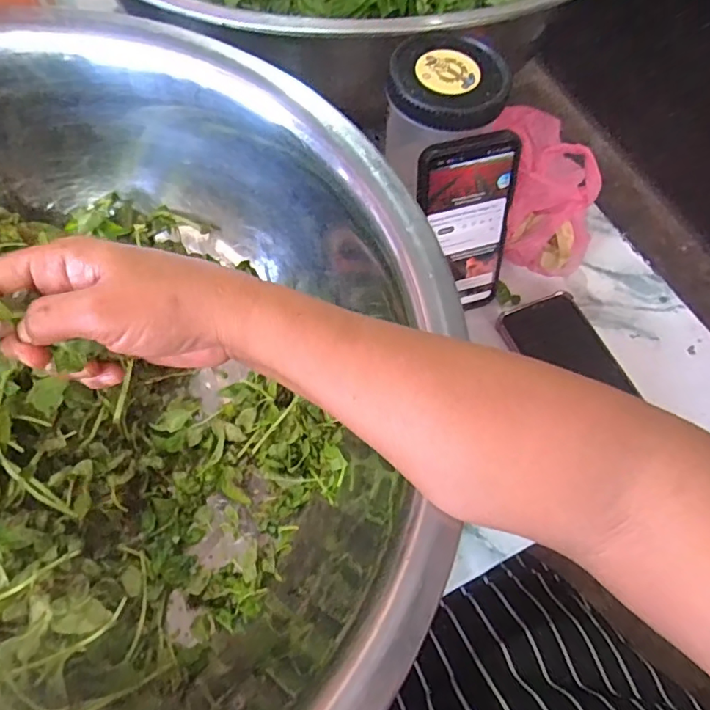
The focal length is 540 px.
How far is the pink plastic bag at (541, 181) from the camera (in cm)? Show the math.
Edge pixels: (542, 111), (558, 277)
Physical size parallel to the image plane ≈ 15.4 cm
Apparent size = √((558 − 542)² + (277 − 111)²) = 167 px
Distance = focal length × physical size / apparent size = 540 × 15.4 / 167 = 49.8 cm
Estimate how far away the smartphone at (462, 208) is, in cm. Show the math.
Edge pixels: (493, 131), (464, 308)
Physical size parallel to the image plane ≈ 15.2 cm
Apparent size = √((493 − 464)² + (308 − 131)²) = 179 px
Distance = focal length × physical size / apparent size = 540 × 15.2 / 179 = 45.9 cm
